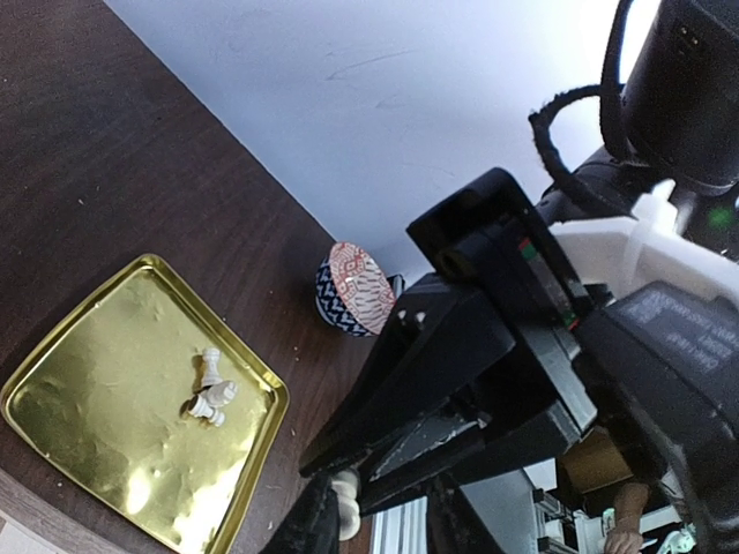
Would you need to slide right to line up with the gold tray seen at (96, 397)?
nope
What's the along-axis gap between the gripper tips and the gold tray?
about 0.086 m
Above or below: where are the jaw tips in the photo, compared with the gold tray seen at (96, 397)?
below
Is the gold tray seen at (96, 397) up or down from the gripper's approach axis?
down
